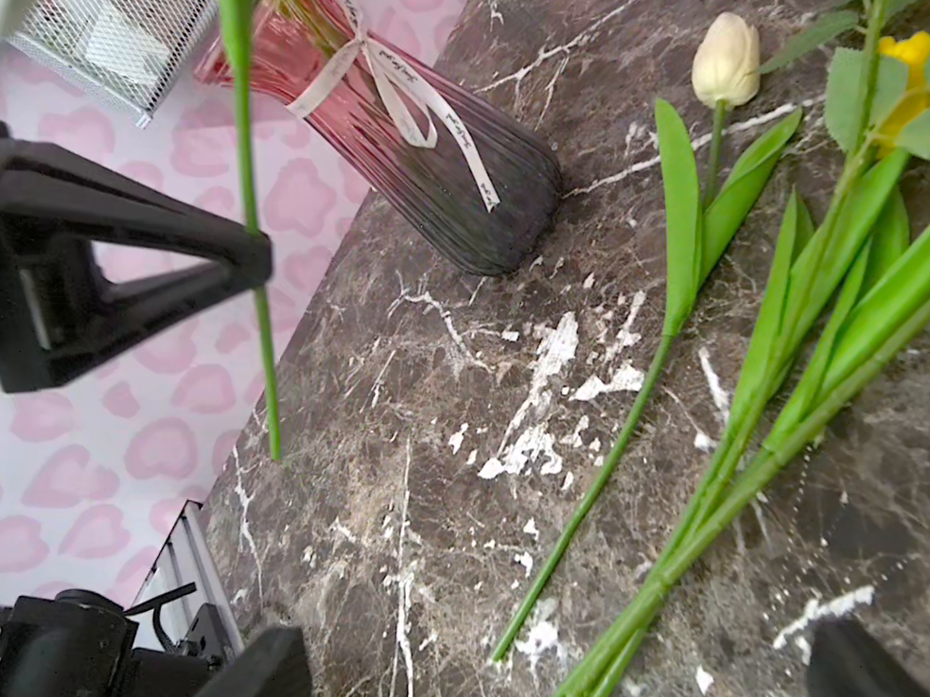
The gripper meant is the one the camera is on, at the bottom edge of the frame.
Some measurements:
Ignoring left-right and up-down, how far ahead of the fingers along the tool axis is the flower at pixel x=726, y=66, in cm? Format: JSON
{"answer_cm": 28.8}
Should you shift left or right to be lined up with the flower at pixel x=726, y=66? Format: JSON
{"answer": "right"}
